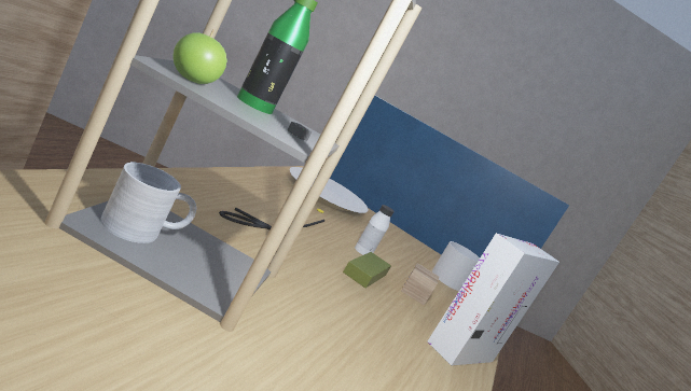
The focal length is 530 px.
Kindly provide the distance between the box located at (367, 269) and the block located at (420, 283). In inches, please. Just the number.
5.1

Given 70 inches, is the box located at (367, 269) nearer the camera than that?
yes

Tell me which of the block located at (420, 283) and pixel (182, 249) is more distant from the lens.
block located at (420, 283)

